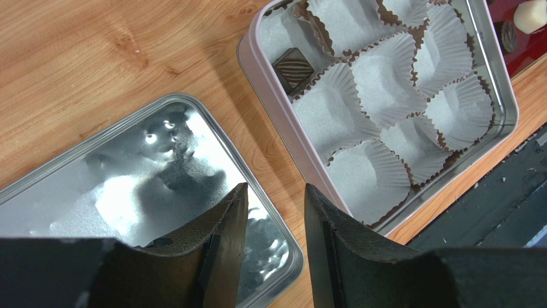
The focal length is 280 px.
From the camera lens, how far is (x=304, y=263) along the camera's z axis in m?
0.246

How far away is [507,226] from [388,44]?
278 millimetres

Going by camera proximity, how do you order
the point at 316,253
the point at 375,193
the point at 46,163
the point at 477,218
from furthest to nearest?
the point at 477,218 → the point at 375,193 → the point at 46,163 → the point at 316,253

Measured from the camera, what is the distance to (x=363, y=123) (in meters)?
0.220

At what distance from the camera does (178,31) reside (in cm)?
20.1

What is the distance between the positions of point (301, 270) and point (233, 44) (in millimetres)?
198

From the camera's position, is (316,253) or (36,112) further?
(36,112)

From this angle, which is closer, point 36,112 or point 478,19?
point 36,112

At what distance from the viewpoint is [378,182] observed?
0.838 ft

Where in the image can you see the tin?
(270, 109)

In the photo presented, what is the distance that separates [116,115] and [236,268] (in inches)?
5.96

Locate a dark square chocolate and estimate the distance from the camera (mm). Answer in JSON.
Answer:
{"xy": [294, 64], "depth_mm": 208}

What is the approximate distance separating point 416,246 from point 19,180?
1.132ft

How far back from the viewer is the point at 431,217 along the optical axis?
29.8cm

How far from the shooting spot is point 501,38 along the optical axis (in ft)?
0.897

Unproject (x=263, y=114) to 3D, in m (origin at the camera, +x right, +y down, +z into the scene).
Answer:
(-0.012, -0.034, 0.226)

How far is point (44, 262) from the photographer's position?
3.1 cm

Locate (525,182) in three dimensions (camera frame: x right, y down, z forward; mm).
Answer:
(301, 31, 333)

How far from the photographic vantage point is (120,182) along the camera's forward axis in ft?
0.650
